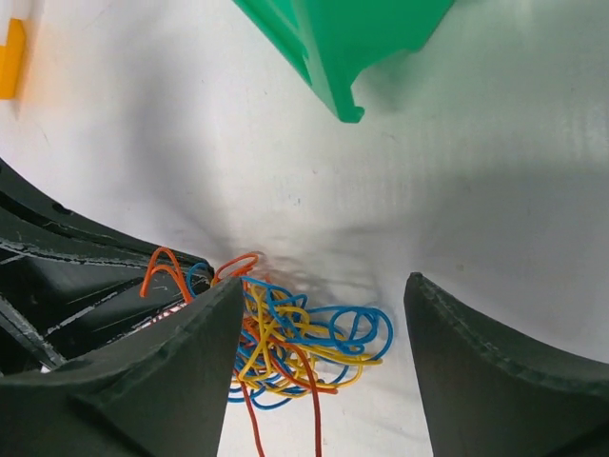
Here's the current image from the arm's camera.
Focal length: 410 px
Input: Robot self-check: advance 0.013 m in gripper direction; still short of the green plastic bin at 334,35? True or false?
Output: true
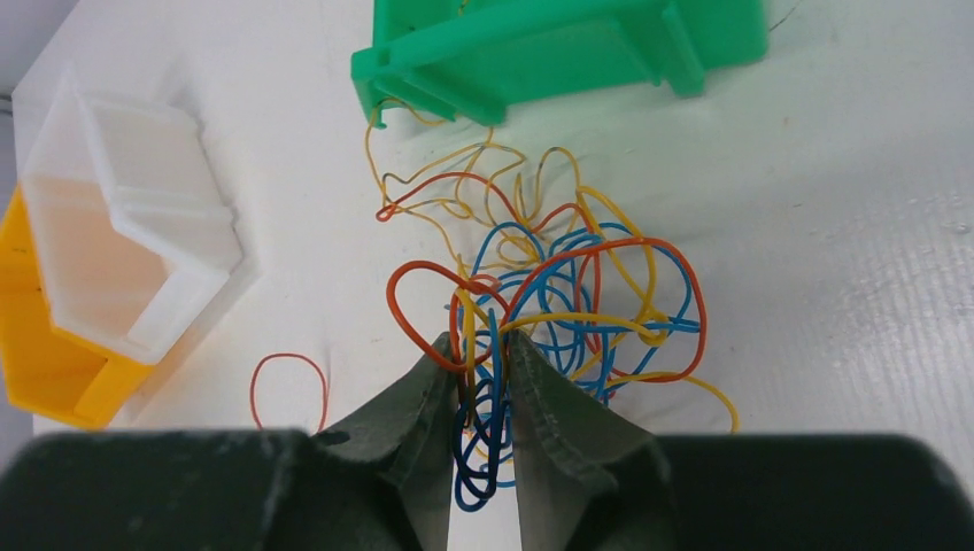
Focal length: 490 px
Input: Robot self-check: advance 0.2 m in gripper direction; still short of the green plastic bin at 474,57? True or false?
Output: false
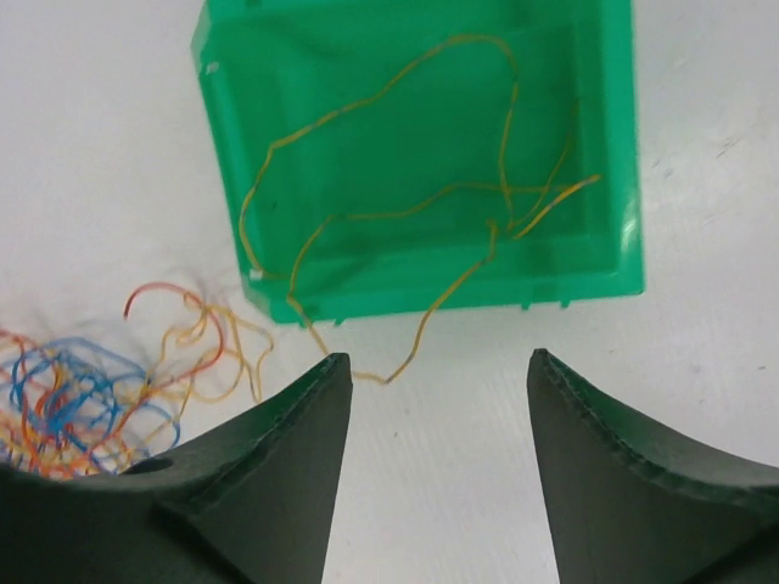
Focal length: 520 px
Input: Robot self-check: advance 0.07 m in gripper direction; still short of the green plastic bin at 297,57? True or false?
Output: true
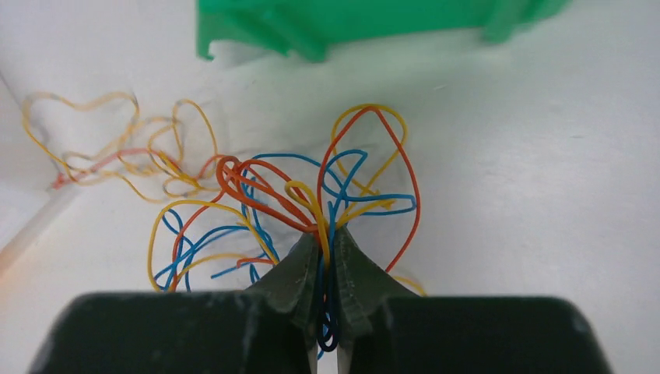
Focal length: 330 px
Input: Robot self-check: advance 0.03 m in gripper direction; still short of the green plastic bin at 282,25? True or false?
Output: true
